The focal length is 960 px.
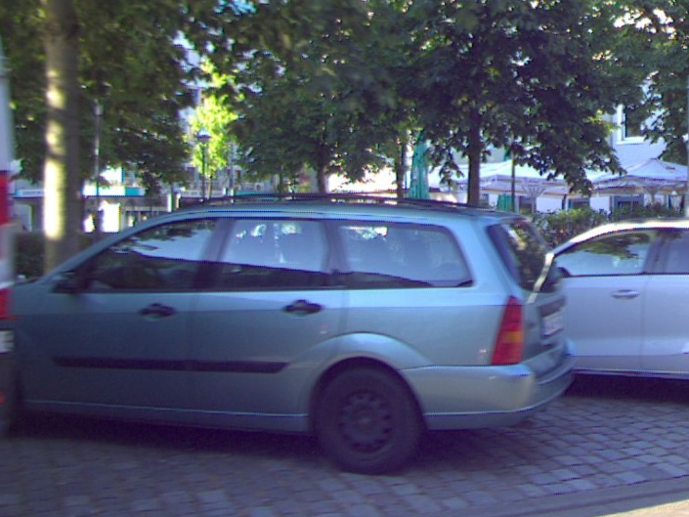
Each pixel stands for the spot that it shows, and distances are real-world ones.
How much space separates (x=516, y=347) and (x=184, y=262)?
3.25 m

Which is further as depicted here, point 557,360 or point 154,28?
point 154,28

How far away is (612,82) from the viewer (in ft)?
57.0

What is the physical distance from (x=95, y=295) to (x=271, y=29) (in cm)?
397

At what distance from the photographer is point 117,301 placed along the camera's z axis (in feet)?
19.9

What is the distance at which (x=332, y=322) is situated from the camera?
552cm

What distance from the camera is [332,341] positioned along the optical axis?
547 centimetres

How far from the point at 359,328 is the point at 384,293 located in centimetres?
24

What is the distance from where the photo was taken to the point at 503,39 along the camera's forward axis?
15.5 m

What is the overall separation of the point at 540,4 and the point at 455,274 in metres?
11.1

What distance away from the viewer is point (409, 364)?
17.4ft

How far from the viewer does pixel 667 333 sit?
7.03 m

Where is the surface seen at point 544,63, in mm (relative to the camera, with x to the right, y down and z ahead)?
(3387, -3170, 15851)

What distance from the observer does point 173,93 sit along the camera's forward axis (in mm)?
11204

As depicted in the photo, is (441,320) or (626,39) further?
(626,39)

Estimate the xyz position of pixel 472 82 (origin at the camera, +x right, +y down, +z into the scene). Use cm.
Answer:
(216, -284, 1591)

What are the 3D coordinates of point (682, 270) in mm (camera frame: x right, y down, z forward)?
(2574, 94, 7023)

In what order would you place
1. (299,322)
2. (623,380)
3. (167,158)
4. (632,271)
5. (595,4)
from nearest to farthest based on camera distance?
(299,322)
(632,271)
(623,380)
(595,4)
(167,158)

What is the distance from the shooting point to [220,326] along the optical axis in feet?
19.0

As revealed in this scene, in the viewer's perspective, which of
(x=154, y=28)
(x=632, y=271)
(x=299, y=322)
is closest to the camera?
(x=299, y=322)

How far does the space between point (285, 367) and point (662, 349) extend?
307 cm

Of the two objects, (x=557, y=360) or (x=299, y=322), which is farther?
(x=557, y=360)

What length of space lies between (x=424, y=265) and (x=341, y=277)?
0.50 metres
